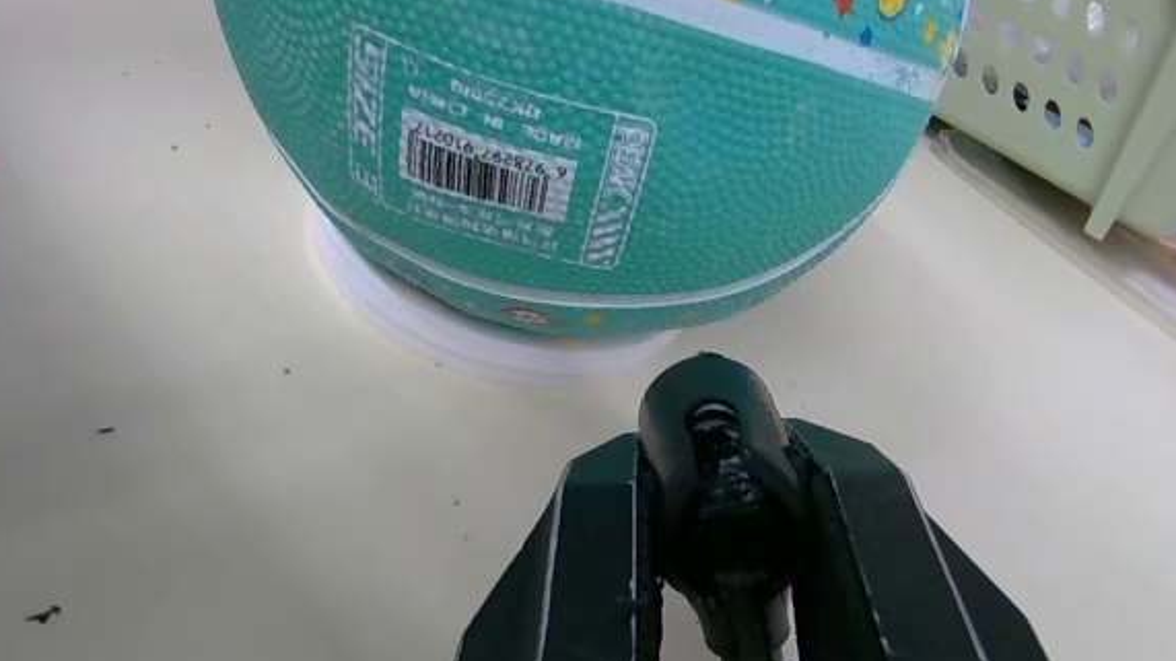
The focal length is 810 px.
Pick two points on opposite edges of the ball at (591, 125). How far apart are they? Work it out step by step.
True size ≈ 12.8 cm
Edges: (266, 125), (923, 125)
Apparent size = 923 - 266 = 657 px
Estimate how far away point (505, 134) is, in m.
0.13
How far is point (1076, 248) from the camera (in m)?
0.42
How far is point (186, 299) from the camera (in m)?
0.20
